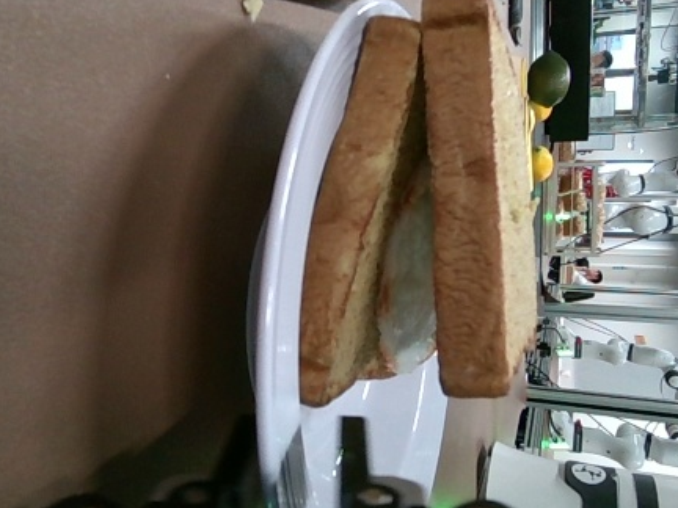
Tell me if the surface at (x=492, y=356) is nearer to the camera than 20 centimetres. yes
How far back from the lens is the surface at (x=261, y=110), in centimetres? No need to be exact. It's roughly 19 centimetres from the lens.
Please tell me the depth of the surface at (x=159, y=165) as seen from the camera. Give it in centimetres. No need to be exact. Somewhere near 15 centimetres.
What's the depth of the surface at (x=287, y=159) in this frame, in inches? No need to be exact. Close to 5 inches.
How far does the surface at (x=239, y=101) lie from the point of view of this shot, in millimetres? 179 millimetres or so.
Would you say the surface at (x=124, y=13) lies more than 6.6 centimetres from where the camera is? yes
